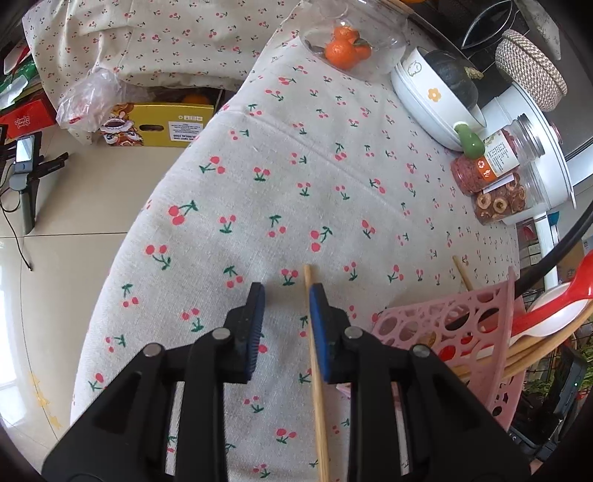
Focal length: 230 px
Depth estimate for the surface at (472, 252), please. 8.4 in
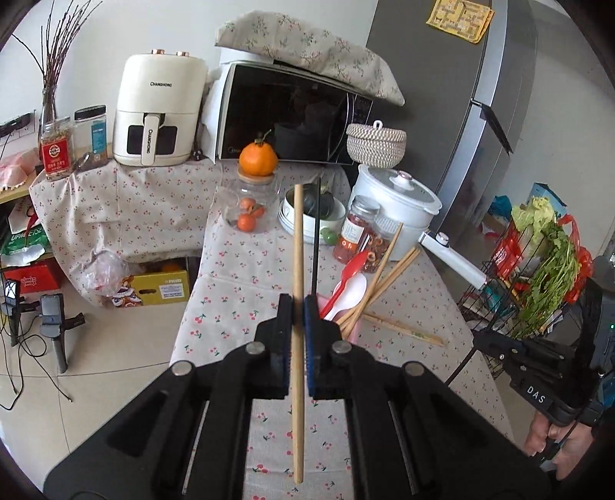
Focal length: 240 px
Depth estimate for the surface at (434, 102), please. 23.7 in
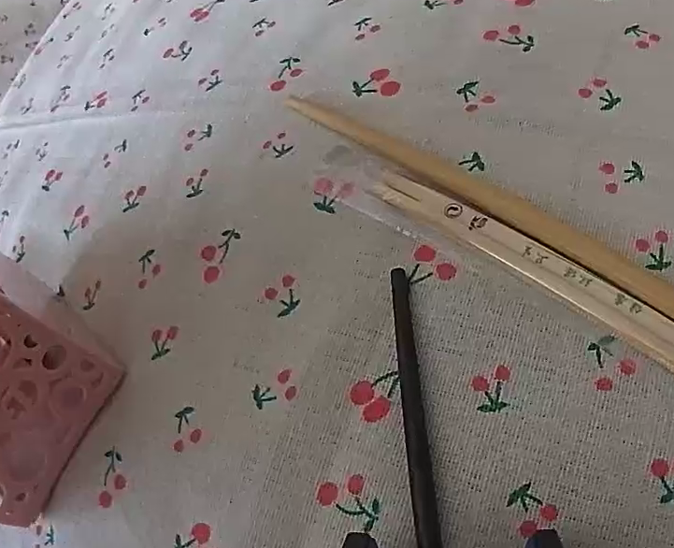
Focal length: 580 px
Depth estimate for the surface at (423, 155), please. 6.6 in
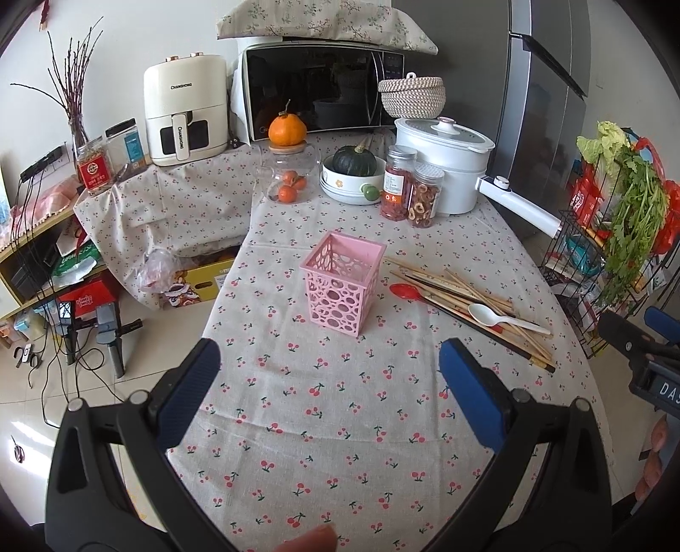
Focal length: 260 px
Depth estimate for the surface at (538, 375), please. 9.9 in
